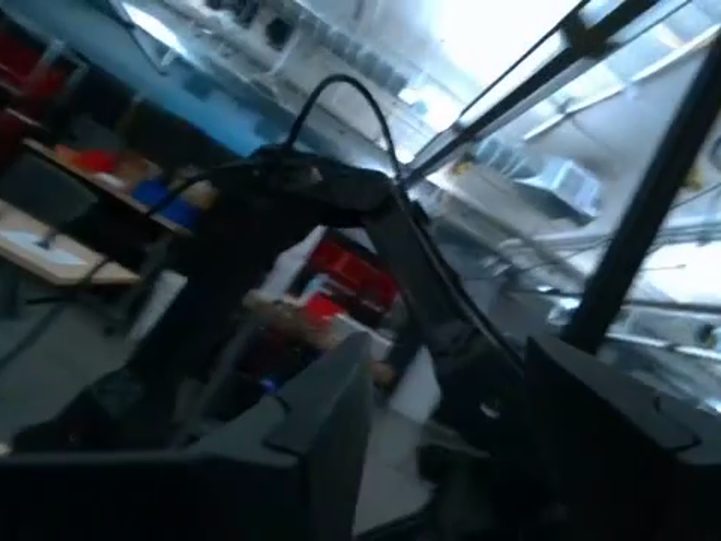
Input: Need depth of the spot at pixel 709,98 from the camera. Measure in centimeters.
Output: The distance from the camera to the spot at pixel 709,98 is 46.0 centimeters.
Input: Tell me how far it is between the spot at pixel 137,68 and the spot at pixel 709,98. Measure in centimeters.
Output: Taking depth into account, the spot at pixel 137,68 and the spot at pixel 709,98 are 501.6 centimeters apart.
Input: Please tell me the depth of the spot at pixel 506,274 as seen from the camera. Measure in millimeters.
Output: The camera sees the spot at pixel 506,274 at a depth of 4906 millimeters.
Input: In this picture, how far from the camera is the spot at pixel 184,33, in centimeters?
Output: The spot at pixel 184,33 lies at roughly 454.6 centimeters from the camera.
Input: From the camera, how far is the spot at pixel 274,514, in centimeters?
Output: The z-distance from the camera to the spot at pixel 274,514 is 5.2 centimeters.
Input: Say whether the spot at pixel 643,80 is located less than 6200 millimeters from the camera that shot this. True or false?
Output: true
